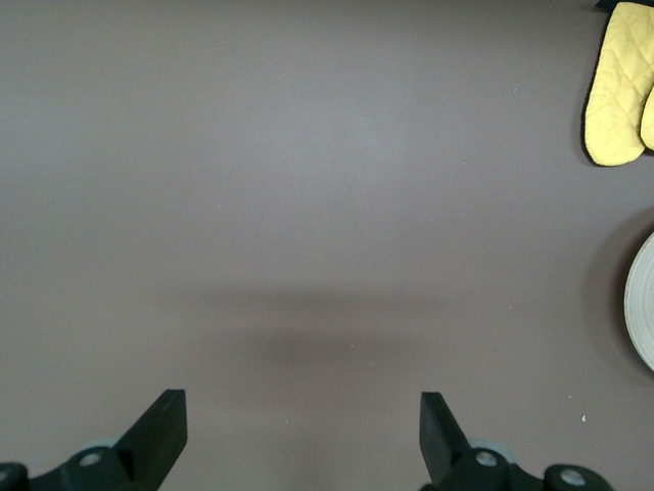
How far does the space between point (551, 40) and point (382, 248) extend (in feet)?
1.272

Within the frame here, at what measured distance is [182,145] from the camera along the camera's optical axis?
58.8cm

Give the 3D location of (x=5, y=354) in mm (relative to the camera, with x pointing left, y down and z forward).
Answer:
(517, 166, 626)

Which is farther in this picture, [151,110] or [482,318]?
[482,318]

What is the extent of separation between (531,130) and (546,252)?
0.186 meters

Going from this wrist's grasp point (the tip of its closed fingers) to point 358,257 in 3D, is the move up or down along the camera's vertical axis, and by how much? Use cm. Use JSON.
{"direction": "up", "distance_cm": 5.1}

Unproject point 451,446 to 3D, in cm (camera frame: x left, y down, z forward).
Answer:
(-3.5, 5.7, 11.4)

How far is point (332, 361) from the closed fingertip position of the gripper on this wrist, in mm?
475

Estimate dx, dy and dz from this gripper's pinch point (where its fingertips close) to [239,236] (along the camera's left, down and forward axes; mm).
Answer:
(127, -82, 438)

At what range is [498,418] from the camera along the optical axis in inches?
25.16

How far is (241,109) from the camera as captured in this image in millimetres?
582

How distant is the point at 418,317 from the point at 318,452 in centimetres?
27.6

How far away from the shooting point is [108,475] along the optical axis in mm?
97

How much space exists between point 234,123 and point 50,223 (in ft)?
1.060

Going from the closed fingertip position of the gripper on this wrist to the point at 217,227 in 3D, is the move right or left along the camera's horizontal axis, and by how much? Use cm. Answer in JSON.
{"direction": "left", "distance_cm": 16.1}

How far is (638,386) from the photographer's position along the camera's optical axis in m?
0.633

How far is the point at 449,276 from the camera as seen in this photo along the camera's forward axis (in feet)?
2.007

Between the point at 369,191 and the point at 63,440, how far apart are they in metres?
0.638

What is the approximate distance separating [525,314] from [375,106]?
0.396 meters

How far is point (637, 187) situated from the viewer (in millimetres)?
596

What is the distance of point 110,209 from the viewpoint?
599mm

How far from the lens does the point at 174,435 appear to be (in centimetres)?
14.0

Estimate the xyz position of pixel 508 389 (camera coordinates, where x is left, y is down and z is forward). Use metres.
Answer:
(-0.287, 0.224, 0.633)
